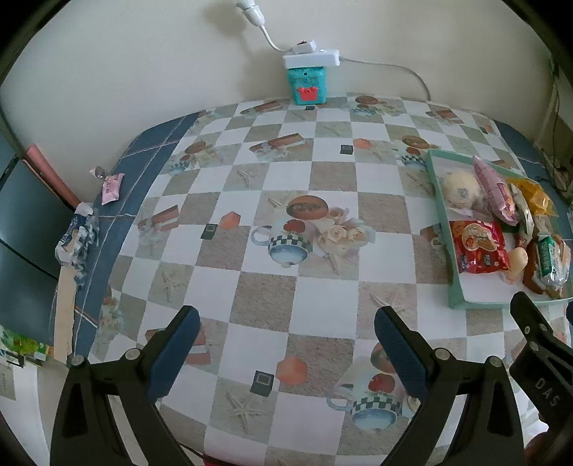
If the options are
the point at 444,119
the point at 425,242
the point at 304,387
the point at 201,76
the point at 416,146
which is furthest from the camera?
the point at 201,76

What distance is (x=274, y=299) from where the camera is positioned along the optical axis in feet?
0.75

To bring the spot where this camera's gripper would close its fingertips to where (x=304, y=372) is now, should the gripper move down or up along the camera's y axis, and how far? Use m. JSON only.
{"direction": "down", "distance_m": 0.087}

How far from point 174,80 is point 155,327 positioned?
1.993 feet

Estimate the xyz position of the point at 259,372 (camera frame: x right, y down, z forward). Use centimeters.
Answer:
(-2.6, 12.6, 19.4)

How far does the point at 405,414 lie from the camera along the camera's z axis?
144 millimetres

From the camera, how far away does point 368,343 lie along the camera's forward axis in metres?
0.19

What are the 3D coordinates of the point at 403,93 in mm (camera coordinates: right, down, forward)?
(291, -378, 385)

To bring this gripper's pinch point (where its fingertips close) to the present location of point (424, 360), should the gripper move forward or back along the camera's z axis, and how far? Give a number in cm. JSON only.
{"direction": "back", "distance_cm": 6.9}

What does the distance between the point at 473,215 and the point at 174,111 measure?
2.470 feet

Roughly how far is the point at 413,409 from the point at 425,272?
0.494 feet

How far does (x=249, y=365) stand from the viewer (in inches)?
7.83

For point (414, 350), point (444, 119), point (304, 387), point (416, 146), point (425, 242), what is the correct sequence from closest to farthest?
point (414, 350), point (304, 387), point (425, 242), point (416, 146), point (444, 119)

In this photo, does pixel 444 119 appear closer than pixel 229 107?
Yes

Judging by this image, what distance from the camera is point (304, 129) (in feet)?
1.20

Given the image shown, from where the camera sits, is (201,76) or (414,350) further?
(201,76)

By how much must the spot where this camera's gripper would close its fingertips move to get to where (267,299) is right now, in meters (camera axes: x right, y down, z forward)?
(-0.019, 0.022, 0.101)

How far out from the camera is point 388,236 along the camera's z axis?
0.785ft

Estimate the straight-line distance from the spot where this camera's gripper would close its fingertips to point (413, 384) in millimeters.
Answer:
87

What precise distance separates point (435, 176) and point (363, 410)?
291mm

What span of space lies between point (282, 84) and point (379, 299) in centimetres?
51.5

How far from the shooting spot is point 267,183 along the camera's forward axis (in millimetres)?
312

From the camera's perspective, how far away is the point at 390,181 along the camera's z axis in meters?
0.28

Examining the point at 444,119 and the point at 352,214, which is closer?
the point at 352,214

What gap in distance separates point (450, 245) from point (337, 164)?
0.20 m

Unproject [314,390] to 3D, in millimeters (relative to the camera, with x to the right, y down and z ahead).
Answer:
(27, 137, 177)

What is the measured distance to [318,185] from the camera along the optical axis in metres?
0.29
